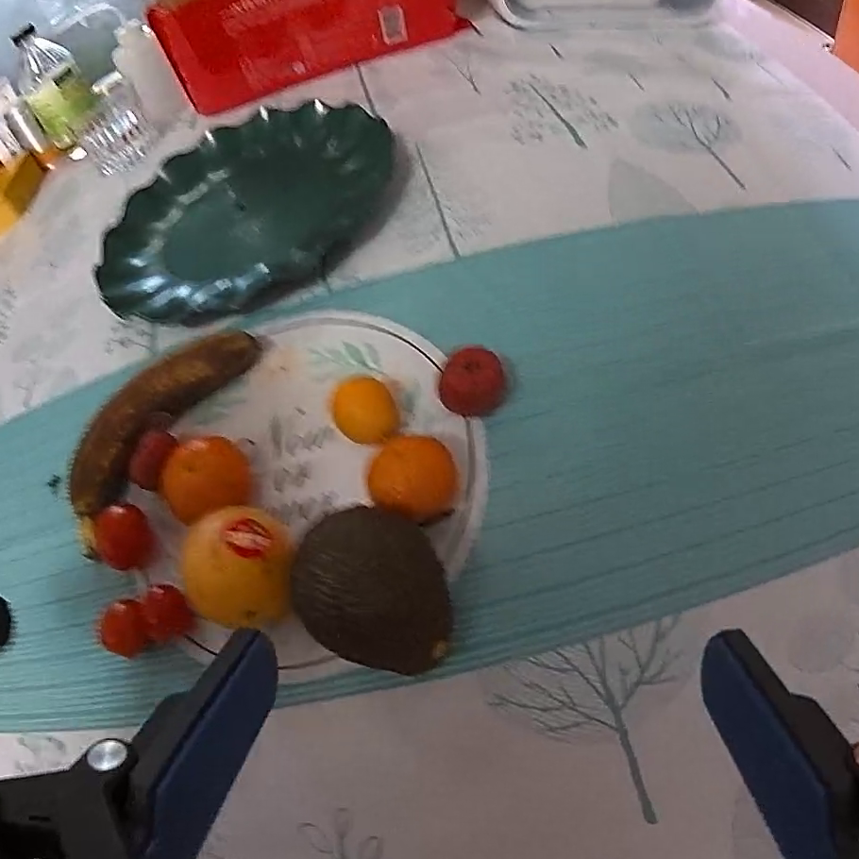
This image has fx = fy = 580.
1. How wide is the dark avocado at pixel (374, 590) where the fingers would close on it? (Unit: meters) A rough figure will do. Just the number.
0.06
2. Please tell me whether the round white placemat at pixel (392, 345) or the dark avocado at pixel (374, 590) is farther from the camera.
round white placemat
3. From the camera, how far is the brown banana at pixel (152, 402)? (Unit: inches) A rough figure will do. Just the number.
11
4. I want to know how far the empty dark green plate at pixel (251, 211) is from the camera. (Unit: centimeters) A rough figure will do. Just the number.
36
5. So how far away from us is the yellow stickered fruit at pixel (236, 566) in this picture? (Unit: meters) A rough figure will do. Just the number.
0.21
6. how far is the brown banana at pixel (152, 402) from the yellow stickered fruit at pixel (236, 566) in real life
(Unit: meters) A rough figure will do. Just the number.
0.13
